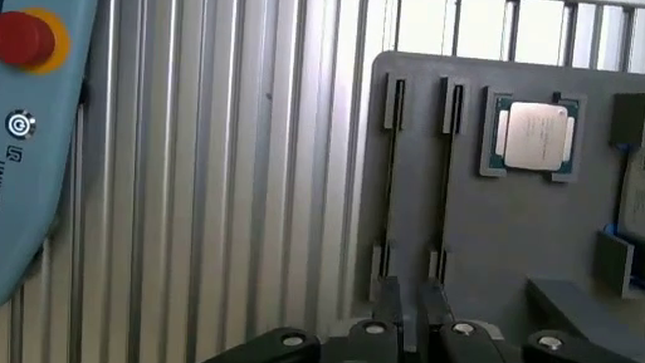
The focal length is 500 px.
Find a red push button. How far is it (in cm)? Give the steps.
Location: (19, 37)
Edge pixels: (21, 11), (21, 65)
Apparent size = 65 − 11 = 54 px
Real size ≈ 2.9 cm
Distance from the camera = focal length × real size ÷ apparent size = 500 × 2.9 ÷ 54 = 26.9 cm
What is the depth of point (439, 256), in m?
0.313
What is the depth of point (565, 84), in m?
0.327
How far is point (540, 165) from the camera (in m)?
0.316
